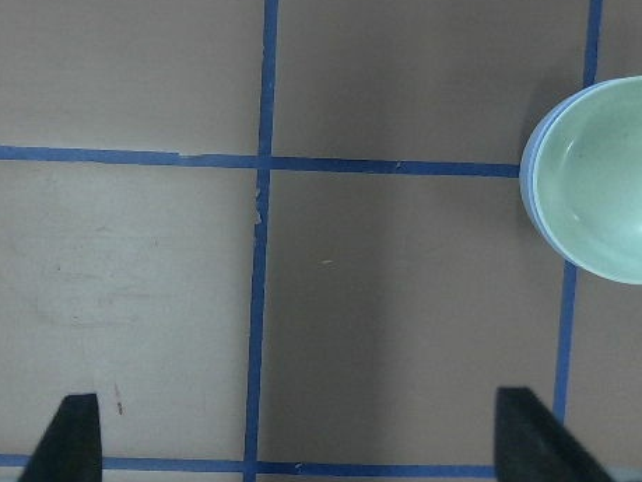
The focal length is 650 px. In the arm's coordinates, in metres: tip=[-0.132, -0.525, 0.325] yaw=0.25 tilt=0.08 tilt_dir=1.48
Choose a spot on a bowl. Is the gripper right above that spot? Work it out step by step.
Bowl: pixel (604, 159)
Going straight down, the gripper lands at: (251, 231)
Error right in the image ≈ 0.264 m
Error up in the image ≈ 0.048 m
Image right, in the arm's axes = (cos(yaw), sin(yaw)) = (cos(0.25), sin(0.25)) = (0.969, 0.247)
Image up, in the arm's axes = (-sin(yaw), cos(yaw)) = (-0.247, 0.969)
Move = error right * image right + error up * image up = 0.264 * (0.969, 0.247) + 0.048 * (-0.247, 0.969) = (0.244, 0.112) m
Target = tip + move = (-0.132, -0.525) + (0.244, 0.112) = (0.112, -0.413) m
Distance to move = sqrt(0.244^2 + 0.112^2) = 0.268 m
Lined up (within 0.02 m)? 0.268 >= 0.02, so no
